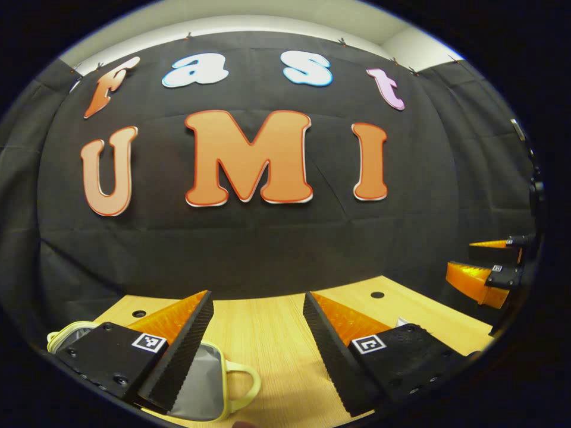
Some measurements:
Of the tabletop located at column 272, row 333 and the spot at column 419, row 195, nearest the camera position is the tabletop located at column 272, row 333.
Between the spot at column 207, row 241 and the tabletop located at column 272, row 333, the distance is 39 cm.
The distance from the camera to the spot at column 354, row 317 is 10 cm.
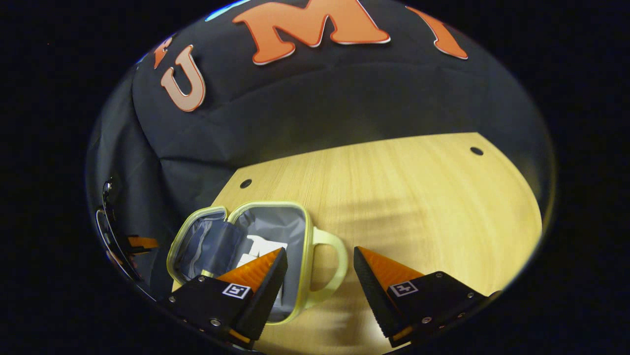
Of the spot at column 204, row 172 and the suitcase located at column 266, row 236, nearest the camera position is the suitcase located at column 266, row 236.
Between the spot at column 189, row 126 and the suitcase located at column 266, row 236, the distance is 49 cm.
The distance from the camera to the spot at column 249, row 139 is 49 cm.
